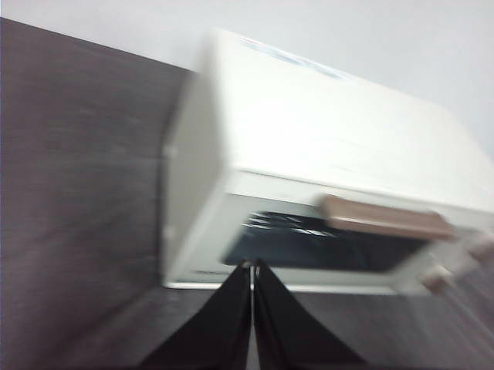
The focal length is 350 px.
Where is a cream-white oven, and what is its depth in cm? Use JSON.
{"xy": [309, 169], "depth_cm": 26.3}
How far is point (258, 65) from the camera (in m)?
0.350
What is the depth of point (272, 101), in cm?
31.1
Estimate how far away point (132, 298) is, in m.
0.354
